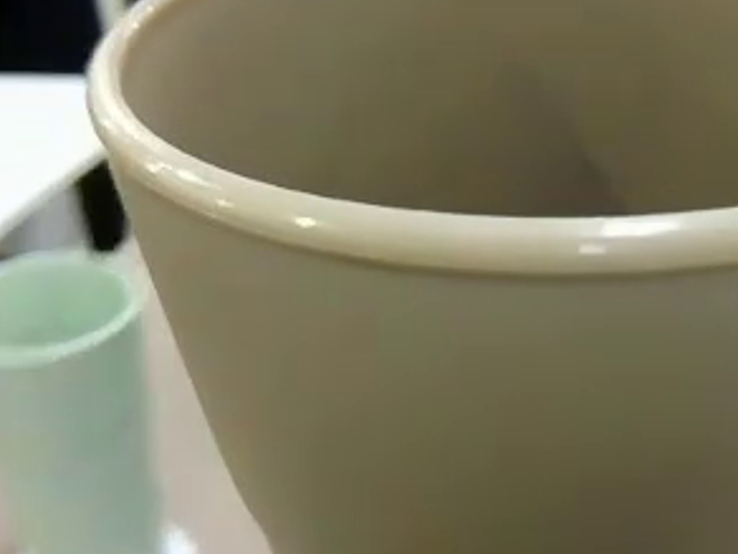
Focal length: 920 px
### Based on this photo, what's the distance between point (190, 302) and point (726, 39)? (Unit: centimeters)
7.5 centimeters

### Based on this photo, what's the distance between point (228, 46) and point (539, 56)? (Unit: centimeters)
4.2 centimeters

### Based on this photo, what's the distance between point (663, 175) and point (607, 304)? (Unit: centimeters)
7.3 centimeters

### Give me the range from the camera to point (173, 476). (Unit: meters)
0.519 meters

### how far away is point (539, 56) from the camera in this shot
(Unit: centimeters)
11.5 centimeters

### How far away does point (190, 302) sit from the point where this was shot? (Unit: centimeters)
6.5 centimeters

